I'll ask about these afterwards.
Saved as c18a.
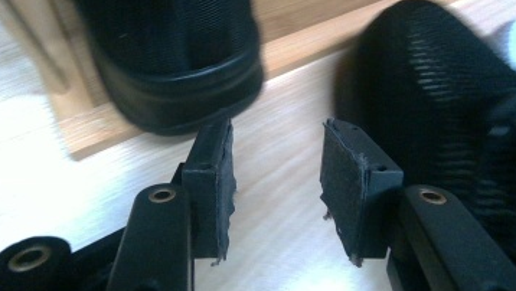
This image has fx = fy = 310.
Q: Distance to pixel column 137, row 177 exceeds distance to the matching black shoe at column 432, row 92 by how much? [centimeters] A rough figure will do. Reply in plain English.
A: About 2 centimeters further away.
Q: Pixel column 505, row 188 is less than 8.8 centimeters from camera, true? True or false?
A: false
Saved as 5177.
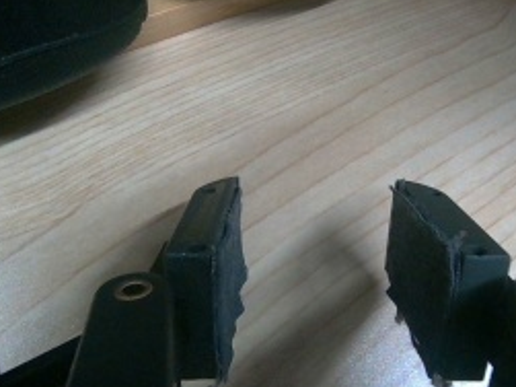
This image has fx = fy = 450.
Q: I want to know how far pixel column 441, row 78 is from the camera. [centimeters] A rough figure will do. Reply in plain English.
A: I'd say 14 centimeters.
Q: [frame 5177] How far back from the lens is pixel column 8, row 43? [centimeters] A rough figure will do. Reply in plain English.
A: I'd say 9 centimeters.
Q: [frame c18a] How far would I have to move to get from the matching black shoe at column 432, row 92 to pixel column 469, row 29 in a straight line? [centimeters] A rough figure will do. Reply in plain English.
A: About 5 centimeters apart.
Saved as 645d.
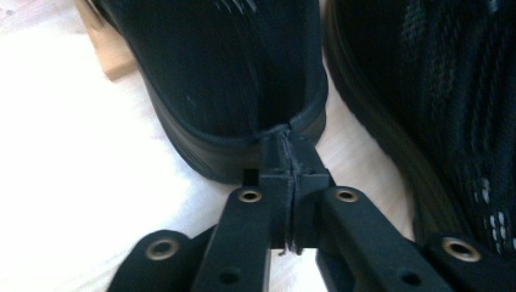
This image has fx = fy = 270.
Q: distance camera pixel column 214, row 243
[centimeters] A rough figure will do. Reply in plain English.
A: I'd say 6 centimeters.
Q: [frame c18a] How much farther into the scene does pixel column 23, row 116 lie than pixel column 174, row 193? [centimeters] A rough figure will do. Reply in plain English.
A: Estimated 9 centimeters.
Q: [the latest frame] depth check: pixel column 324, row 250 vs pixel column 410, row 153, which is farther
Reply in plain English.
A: Pixel column 410, row 153 sits farther back.
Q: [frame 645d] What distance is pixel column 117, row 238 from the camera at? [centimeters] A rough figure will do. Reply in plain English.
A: Looks like 14 centimeters.
